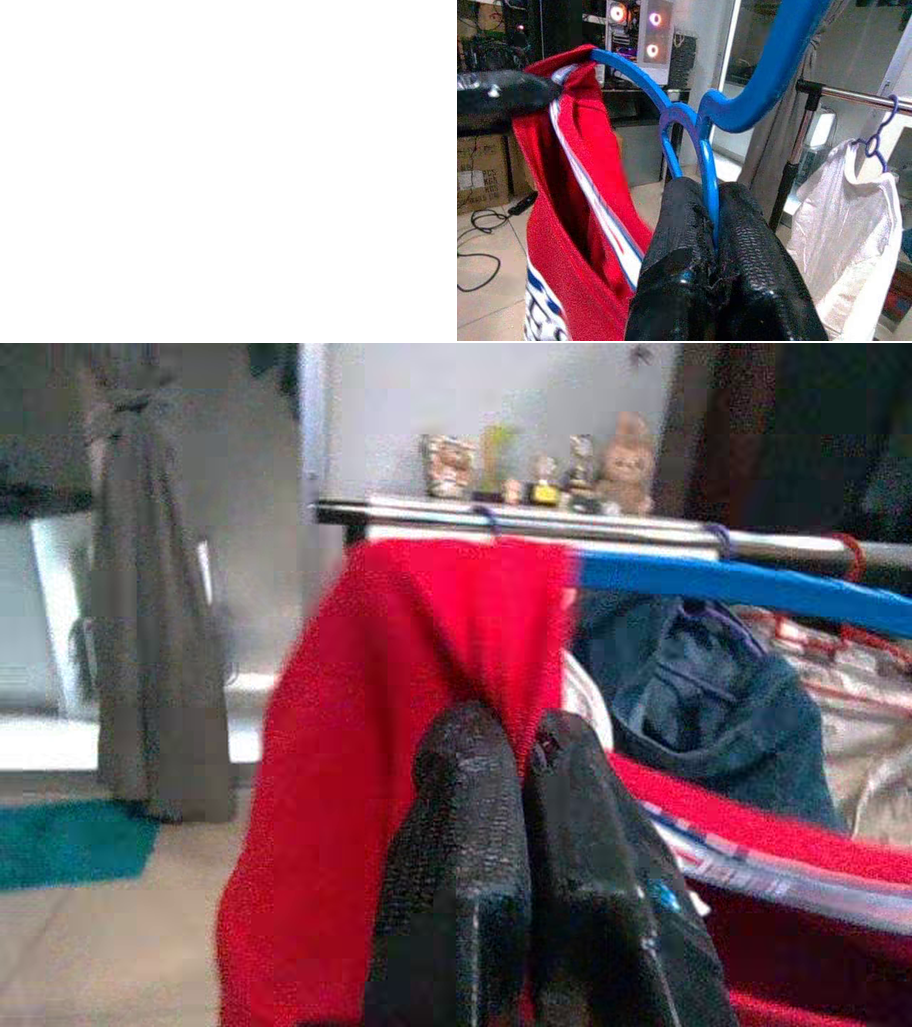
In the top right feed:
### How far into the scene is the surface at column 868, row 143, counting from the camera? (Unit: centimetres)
53.2 centimetres

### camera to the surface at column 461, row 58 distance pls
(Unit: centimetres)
117.7 centimetres

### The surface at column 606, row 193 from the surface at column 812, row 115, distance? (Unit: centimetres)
54.8 centimetres

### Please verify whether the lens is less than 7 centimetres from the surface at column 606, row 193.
no

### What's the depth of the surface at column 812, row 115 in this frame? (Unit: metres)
0.584 metres

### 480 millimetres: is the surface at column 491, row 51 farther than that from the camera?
yes

